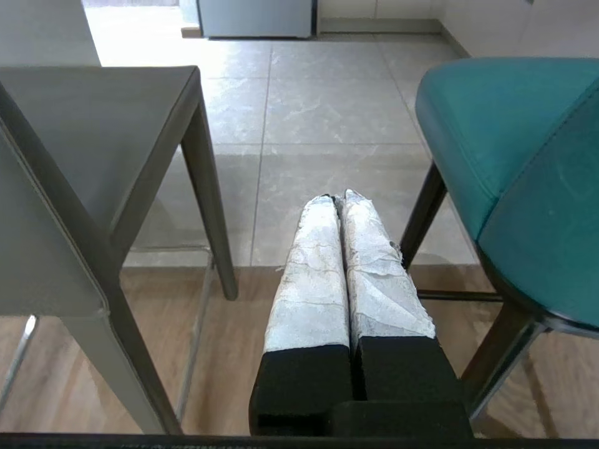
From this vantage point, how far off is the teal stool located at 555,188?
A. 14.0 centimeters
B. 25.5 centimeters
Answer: B. 25.5 centimeters
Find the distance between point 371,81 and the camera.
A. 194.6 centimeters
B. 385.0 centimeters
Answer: A. 194.6 centimeters
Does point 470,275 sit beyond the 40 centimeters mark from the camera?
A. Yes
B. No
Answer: A. Yes
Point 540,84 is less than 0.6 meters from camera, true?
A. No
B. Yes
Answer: B. Yes
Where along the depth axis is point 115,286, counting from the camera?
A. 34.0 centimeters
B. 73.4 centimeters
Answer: A. 34.0 centimeters
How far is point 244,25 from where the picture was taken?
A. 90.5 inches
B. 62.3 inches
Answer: A. 90.5 inches
